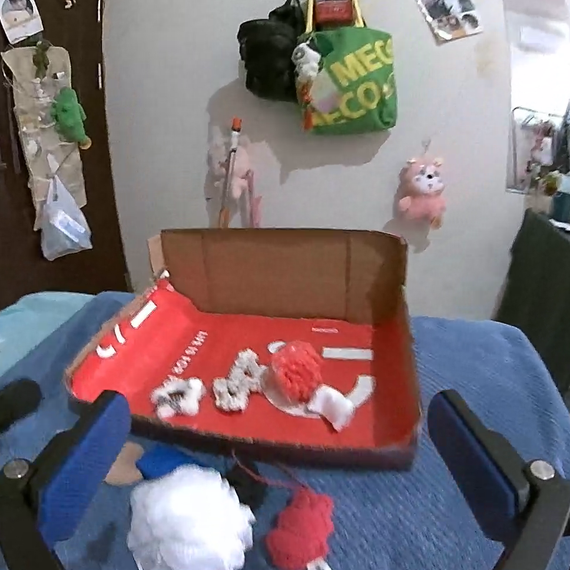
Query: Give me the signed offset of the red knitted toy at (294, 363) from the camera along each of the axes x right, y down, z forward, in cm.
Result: (1.7, 7.4, 35.8)
